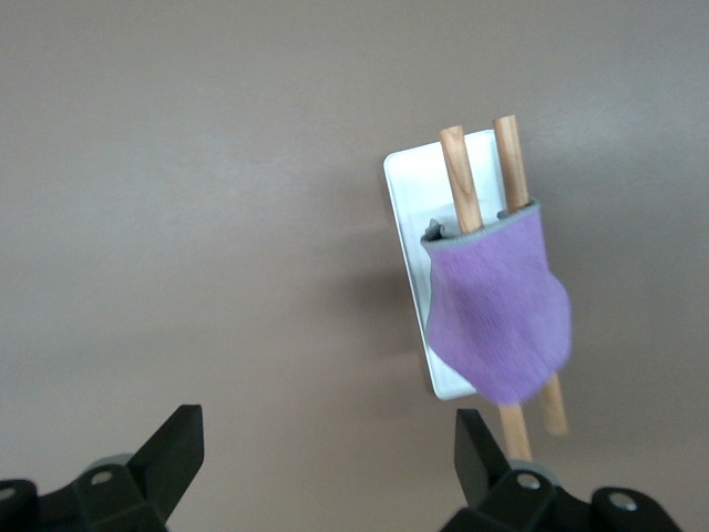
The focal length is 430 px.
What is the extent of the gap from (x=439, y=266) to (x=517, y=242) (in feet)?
0.172

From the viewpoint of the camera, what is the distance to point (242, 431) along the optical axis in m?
0.433

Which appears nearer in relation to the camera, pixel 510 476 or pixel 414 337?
pixel 510 476

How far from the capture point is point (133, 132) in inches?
14.96

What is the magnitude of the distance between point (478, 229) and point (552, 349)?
10.1 centimetres

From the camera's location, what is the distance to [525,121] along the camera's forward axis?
38.3 cm

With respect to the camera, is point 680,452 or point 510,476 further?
point 680,452

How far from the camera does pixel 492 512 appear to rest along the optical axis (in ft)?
0.311

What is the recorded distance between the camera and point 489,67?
1.229 ft

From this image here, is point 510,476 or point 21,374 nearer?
point 510,476

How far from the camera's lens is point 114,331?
1.353 ft

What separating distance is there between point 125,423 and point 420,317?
1.031 feet

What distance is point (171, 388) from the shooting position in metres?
0.424

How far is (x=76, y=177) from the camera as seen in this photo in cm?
38.6

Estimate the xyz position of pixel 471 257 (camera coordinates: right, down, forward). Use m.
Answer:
(0.071, -0.008, 0.269)

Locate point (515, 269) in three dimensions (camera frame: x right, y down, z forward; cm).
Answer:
(10.2, -0.1, 27.7)

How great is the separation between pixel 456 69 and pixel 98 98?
31.7 centimetres

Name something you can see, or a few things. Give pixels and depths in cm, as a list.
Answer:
- towel [499,321]: 28.1 cm
